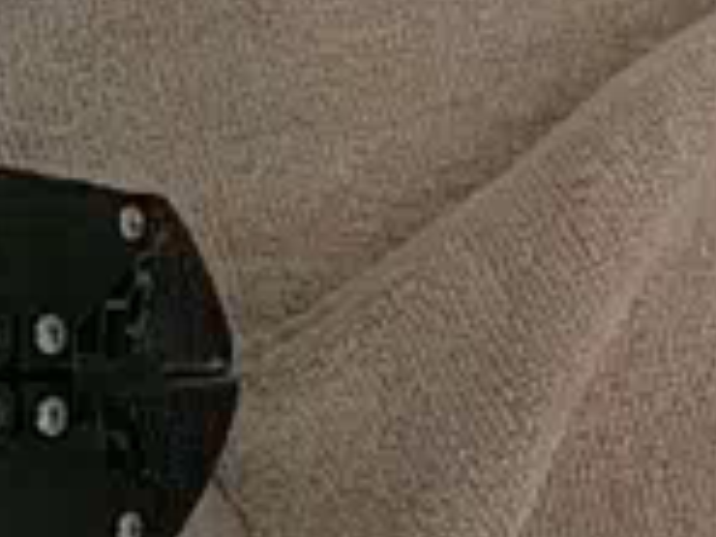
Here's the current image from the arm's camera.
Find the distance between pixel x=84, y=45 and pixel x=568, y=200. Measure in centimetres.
Roughly 11 cm.
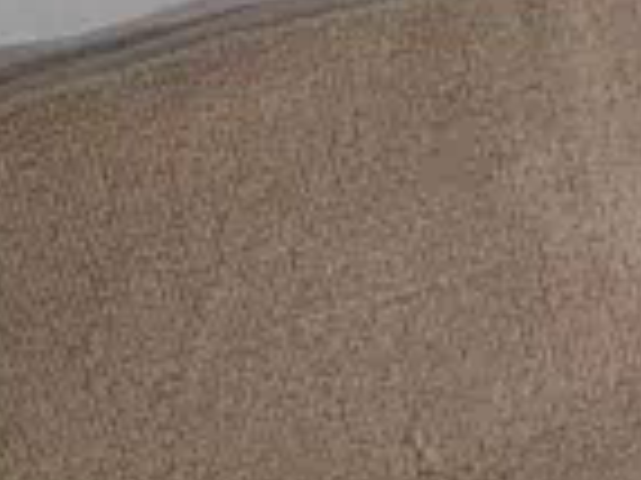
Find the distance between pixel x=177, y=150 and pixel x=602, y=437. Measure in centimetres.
Roughly 14 cm.
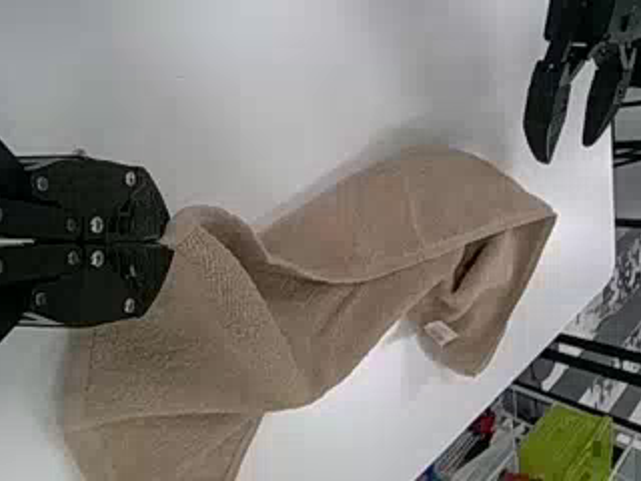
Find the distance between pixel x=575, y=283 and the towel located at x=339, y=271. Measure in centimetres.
Roughly 53 cm.
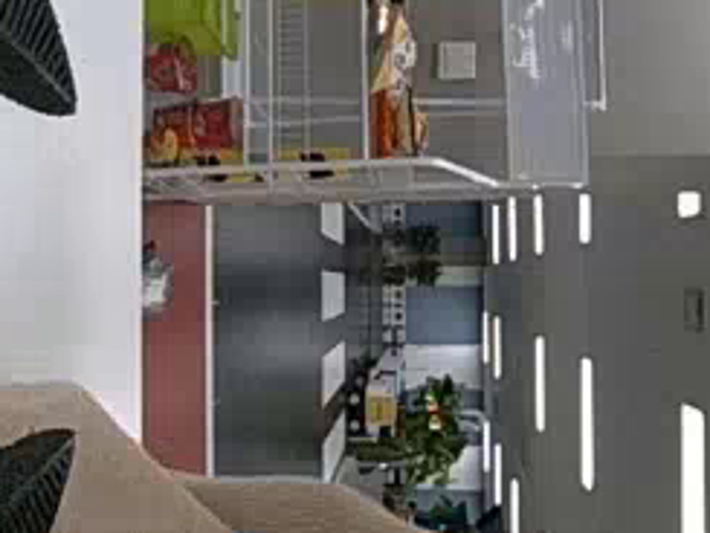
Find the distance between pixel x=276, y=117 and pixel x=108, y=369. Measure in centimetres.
Roughly 180 cm.
